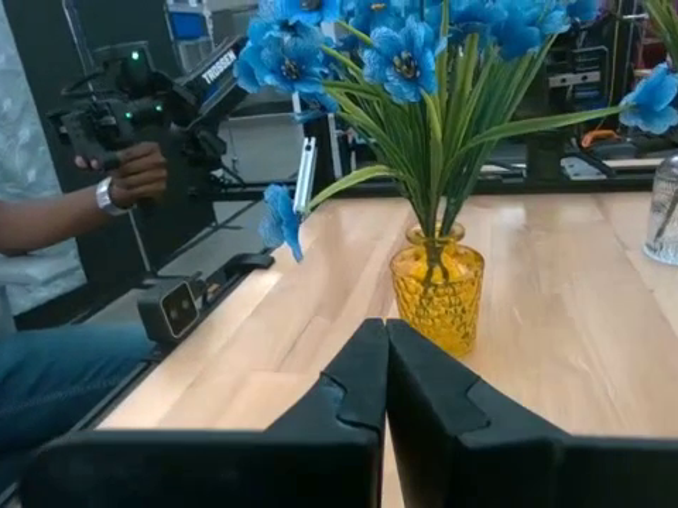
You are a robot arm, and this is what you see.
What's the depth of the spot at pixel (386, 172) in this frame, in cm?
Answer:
29.6cm.
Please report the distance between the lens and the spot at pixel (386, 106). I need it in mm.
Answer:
266mm.
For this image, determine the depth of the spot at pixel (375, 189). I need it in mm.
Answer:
773mm.
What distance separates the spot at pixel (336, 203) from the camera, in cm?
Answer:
76.2cm.
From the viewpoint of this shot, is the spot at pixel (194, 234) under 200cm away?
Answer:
No.
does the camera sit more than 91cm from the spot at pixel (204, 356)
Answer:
No.
